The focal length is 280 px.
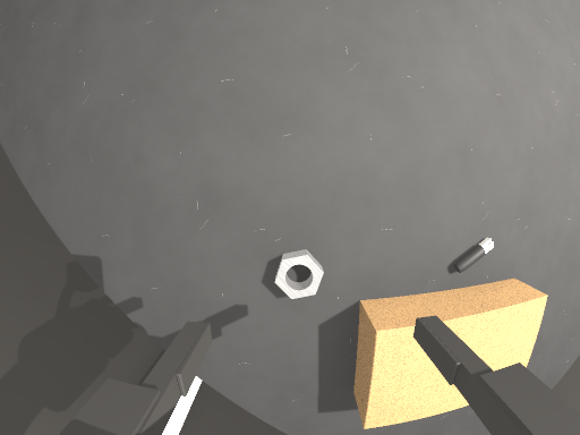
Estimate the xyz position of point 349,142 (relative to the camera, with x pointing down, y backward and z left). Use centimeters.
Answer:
(-6.9, -24.9, -5.5)

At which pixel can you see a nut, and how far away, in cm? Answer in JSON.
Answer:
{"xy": [304, 286], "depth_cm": 25.5}

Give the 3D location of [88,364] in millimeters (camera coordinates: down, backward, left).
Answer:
(239, -333, 327)

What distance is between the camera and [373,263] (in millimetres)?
264

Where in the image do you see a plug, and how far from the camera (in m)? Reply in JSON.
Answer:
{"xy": [474, 255], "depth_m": 0.248}

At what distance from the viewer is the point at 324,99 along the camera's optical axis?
0.244 metres

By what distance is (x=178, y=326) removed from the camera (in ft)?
0.908

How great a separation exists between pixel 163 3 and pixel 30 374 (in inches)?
20.05

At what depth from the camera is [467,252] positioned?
26.1 cm

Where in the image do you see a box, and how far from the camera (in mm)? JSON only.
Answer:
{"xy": [406, 369], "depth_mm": 212}

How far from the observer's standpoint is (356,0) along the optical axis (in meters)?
0.228

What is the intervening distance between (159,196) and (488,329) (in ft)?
1.137

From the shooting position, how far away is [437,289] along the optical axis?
0.876 ft

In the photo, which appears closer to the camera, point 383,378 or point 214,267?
point 383,378

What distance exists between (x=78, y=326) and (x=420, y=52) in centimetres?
63.7

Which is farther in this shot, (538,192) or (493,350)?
(538,192)

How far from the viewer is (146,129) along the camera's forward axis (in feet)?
0.818

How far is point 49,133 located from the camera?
249 mm

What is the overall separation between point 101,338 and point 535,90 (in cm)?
76.8

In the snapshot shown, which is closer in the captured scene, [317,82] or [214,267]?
[317,82]
